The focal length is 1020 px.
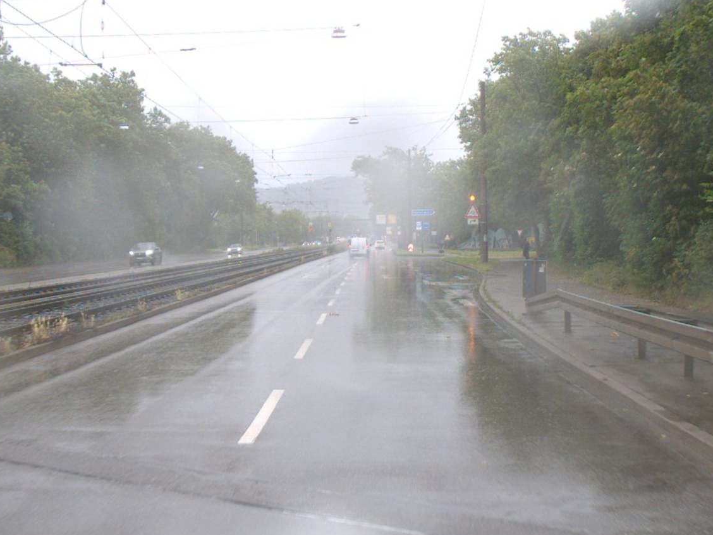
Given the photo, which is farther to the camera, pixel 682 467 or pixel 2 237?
pixel 2 237

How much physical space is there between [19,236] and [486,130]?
35.0 m

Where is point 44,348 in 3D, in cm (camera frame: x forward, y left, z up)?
(1426, 429, -105)

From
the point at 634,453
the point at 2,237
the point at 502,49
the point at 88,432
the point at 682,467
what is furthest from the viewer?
the point at 2,237

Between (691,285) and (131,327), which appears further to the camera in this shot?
(691,285)

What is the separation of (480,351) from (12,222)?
34909mm

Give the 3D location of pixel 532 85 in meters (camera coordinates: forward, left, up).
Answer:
(65.87, -11.50, 11.31)

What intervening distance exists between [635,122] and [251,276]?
855 inches

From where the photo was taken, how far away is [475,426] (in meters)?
8.72

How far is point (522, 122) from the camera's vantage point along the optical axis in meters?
63.6

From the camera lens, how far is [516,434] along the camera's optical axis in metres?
8.45

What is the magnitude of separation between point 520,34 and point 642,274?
134ft

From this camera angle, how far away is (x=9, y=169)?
2895 inches

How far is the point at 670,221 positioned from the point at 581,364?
38.2ft

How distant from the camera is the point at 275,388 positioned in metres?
10.9

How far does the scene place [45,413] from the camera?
932 centimetres

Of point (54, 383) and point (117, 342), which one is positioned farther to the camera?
point (117, 342)

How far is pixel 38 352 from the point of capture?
13.9 metres

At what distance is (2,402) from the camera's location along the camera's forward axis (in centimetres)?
1010

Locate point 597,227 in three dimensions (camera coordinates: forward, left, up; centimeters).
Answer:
(3606, -860, 135)

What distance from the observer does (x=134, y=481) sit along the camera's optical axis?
6803 mm

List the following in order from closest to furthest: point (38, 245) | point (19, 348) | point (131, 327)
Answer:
point (19, 348) < point (131, 327) < point (38, 245)

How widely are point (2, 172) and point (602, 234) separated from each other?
5067cm
